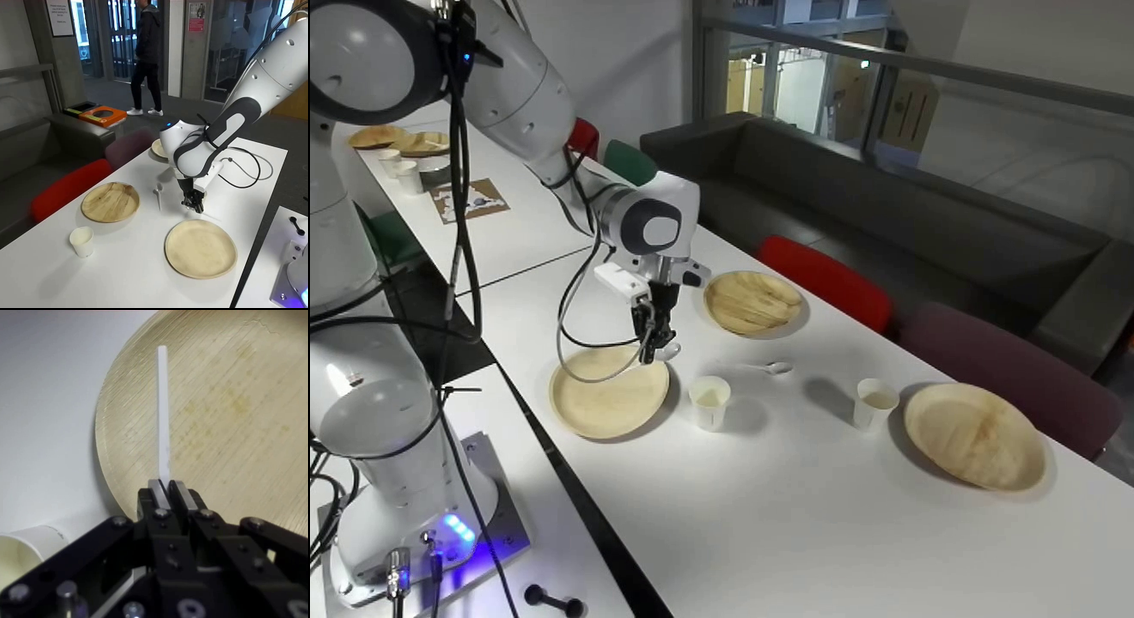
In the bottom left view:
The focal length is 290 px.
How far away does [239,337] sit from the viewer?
11.13 inches

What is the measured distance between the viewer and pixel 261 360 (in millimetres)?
284

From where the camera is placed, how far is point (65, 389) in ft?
0.935

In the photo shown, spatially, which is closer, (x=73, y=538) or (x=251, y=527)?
(x=251, y=527)

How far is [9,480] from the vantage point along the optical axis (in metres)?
0.283

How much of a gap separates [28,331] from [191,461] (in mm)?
210

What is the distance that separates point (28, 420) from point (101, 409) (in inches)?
3.16

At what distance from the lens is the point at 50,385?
0.935ft

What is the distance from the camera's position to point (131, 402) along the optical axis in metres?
0.282

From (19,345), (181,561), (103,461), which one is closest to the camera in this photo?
(181,561)

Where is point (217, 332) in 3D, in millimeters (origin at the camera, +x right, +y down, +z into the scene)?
(56, -121, 282)

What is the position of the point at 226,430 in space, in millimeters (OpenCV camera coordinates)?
(65, -31, 285)

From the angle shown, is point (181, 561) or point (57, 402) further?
point (57, 402)

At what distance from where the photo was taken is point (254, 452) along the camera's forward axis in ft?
0.932

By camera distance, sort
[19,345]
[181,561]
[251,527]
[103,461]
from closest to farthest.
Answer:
1. [181,561]
2. [251,527]
3. [103,461]
4. [19,345]

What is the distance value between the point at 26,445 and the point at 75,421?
5.7 cm

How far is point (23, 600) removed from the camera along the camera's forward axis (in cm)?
7.4

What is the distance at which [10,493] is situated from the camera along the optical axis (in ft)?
0.929

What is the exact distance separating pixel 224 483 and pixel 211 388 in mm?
89

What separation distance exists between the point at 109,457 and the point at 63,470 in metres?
0.053

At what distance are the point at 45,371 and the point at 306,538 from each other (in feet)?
0.867

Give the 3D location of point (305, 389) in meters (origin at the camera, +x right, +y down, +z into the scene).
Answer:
(0.132, -0.066, 0.284)
